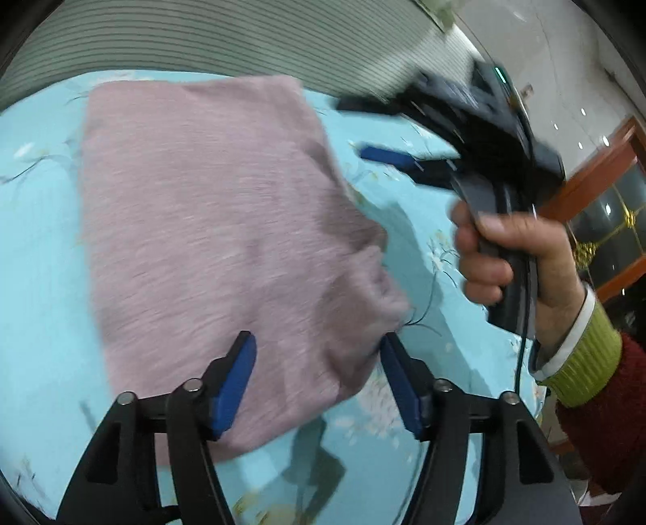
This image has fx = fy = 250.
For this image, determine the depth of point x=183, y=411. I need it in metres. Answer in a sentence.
That's 0.059 m.
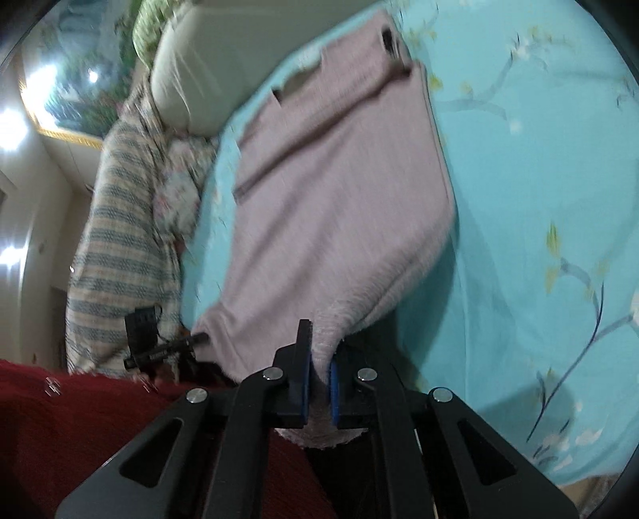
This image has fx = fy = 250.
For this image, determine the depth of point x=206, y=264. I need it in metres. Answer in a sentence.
That's 0.615 m.
